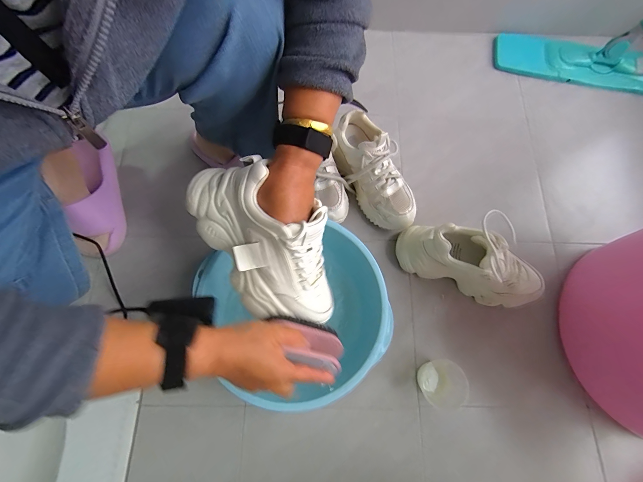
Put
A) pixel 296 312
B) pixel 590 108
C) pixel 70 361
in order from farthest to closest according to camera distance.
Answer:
pixel 590 108, pixel 296 312, pixel 70 361

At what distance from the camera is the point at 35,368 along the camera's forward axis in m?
0.203

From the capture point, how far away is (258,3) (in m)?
0.249

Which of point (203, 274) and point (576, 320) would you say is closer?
point (203, 274)

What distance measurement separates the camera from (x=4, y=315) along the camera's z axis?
0.682 ft

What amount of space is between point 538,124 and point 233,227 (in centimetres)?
73.9

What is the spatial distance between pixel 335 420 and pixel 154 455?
0.989 feet

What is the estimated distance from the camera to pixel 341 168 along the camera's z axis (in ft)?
1.883

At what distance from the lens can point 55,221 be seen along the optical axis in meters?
0.449

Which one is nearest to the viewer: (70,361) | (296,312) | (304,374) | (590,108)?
(70,361)

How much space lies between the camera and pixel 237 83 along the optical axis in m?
0.304

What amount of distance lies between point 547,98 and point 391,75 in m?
0.373

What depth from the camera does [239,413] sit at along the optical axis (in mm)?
490

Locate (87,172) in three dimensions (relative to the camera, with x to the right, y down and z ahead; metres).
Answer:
(-0.430, -0.126, 0.529)

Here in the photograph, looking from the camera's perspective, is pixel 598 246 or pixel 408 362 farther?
pixel 598 246

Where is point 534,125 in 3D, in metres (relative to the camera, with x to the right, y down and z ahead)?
(0.498, -0.269, 0.671)

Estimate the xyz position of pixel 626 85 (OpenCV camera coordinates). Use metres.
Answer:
(0.742, -0.380, 0.701)

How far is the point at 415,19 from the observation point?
0.706 meters

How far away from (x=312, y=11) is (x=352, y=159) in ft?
0.901

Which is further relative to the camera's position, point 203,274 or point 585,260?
point 585,260

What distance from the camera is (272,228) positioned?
31.9cm

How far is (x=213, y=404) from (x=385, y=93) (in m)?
0.731

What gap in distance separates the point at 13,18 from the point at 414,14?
0.796 m
